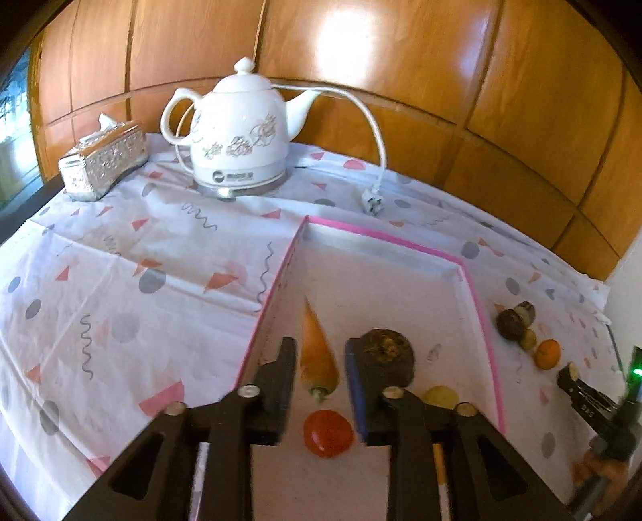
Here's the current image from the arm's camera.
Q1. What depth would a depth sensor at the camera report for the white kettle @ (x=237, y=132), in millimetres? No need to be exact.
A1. 249mm

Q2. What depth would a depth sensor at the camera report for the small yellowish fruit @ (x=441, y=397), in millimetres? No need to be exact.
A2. 141mm

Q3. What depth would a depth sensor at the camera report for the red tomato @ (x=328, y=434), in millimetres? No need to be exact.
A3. 115mm

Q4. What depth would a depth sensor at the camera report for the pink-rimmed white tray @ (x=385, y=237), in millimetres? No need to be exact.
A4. 249mm

